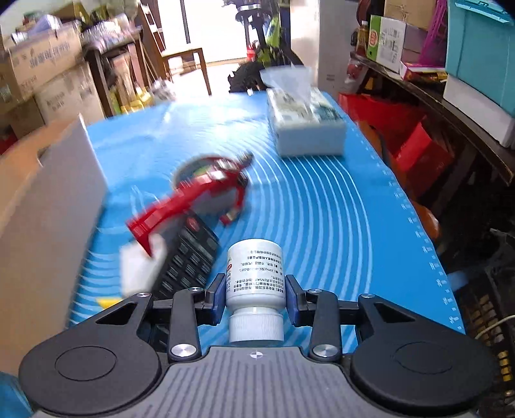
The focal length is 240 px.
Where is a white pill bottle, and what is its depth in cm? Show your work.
Position in the image: (254, 291)
Endpoints: (226, 292), (285, 292)
Size in pixels = 285 - 226 = 59 px
Actual size: about 2.9 cm
Distance = focal length * actual size / size in pixels = 240 * 2.9 / 59 = 11.8 cm
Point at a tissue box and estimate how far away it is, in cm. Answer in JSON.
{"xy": [303, 131], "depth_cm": 27.9}
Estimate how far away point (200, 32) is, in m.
2.176
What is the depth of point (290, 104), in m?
0.302
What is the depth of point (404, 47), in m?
0.543
